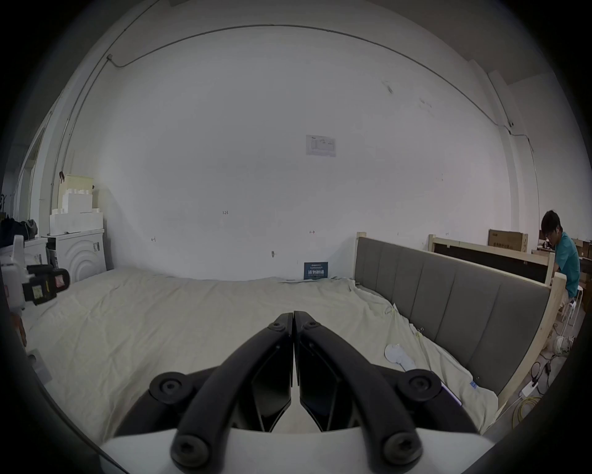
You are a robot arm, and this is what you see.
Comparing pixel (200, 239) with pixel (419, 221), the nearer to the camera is pixel (200, 239).
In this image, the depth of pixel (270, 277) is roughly 120.8 centimeters.
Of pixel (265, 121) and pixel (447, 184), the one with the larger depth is pixel (447, 184).
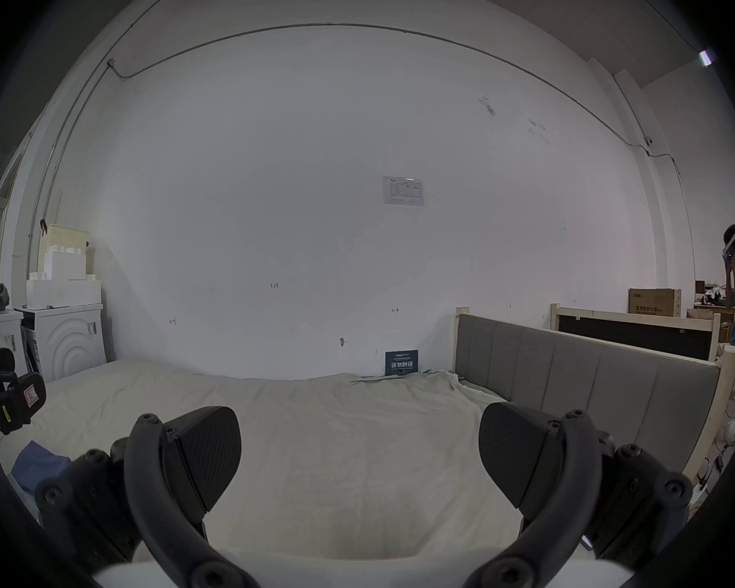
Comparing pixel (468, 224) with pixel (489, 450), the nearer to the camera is pixel (489, 450).
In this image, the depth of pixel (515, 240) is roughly 130.6 centimeters.
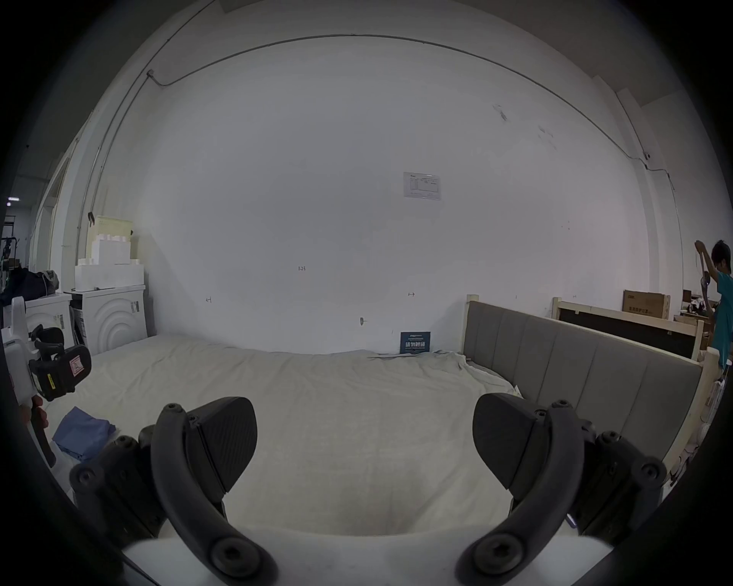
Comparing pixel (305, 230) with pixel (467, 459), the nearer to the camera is pixel (467, 459).
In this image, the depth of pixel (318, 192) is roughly 112.6 centimeters.
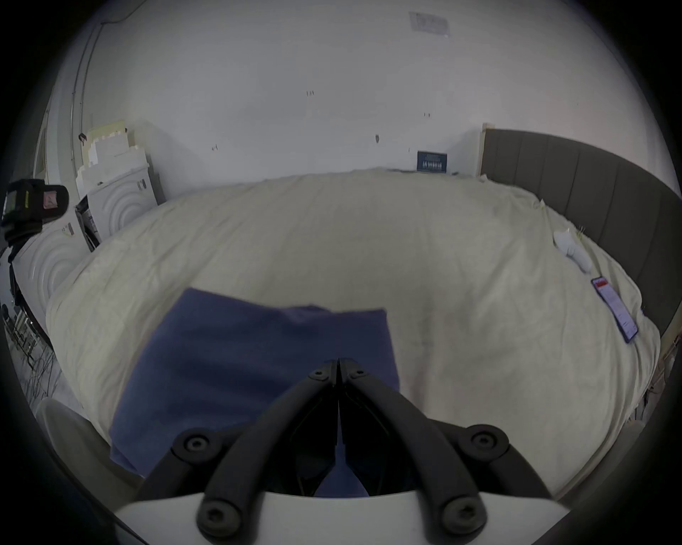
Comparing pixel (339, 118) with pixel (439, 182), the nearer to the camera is pixel (439, 182).
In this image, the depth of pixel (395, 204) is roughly 44.3 centimeters.
